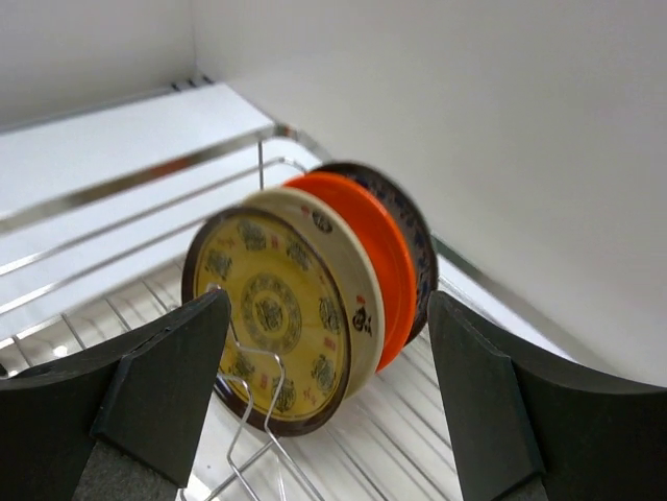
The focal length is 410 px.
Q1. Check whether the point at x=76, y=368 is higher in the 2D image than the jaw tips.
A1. No.

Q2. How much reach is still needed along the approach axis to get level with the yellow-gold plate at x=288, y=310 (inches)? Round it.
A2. To be level with the yellow-gold plate at x=288, y=310, the gripper must still advance 2 inches.

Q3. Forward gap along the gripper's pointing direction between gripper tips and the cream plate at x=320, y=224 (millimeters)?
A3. The remaining forward travel before the fingers are even with the cream plate at x=320, y=224 is 88 millimeters.

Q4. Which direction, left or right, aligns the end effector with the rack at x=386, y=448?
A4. Measured against the claw, the rack at x=386, y=448 lies right.

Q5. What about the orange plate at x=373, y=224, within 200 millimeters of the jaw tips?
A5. yes

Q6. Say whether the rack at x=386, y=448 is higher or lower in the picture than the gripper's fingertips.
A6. In the picture, the rack at x=386, y=448 appears lower than the gripper's fingertips.

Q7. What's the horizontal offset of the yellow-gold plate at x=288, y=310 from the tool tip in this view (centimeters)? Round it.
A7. The side-to-side move that centers the gripper on the yellow-gold plate at x=288, y=310 is 3 centimeters to the left.

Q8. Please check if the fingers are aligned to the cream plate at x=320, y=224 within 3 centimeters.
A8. no

